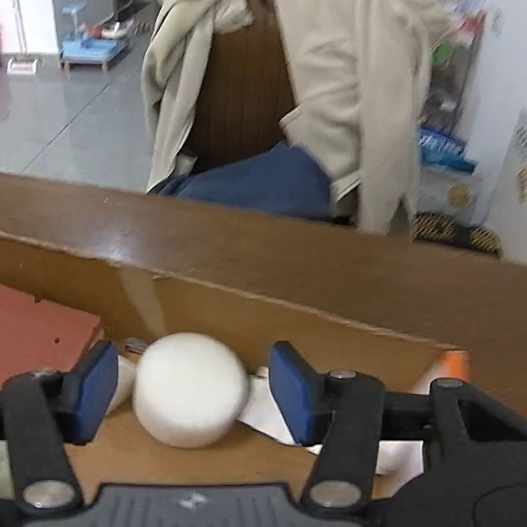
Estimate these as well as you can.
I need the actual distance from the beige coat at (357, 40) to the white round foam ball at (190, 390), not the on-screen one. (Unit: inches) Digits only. 26.6
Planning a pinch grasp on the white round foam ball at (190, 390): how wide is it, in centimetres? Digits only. 6.0
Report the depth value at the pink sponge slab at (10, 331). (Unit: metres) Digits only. 0.273
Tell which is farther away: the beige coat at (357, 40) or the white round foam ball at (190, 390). beige coat
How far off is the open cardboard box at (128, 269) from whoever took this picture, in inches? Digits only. 10.5
